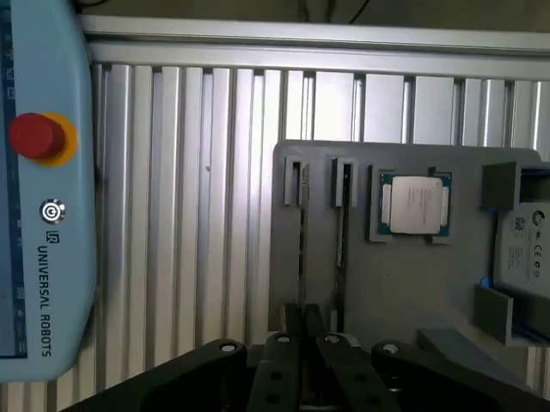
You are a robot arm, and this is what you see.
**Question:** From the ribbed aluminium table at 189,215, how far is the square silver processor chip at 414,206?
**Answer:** 172 mm

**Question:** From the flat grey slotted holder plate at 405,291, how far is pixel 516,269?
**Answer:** 76 mm

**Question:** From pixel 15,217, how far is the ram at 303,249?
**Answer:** 208 mm

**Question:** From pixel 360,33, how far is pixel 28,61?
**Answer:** 239 mm

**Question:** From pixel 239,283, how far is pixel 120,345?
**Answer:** 109 mm

